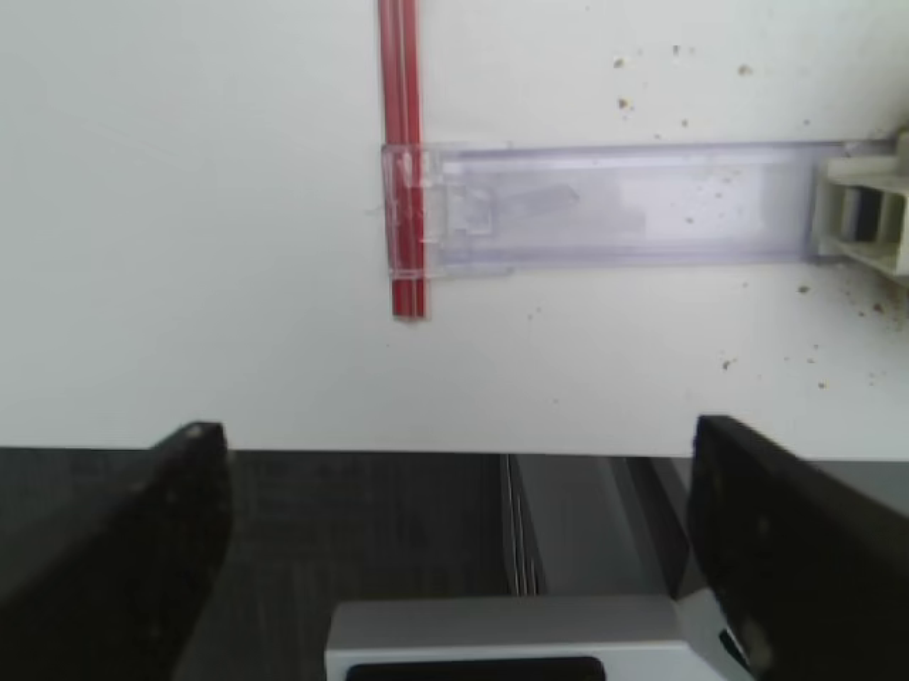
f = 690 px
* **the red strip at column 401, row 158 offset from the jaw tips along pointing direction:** 10 centimetres
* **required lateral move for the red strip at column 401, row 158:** left
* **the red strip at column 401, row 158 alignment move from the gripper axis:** left by 2 centimetres / up by 4 centimetres
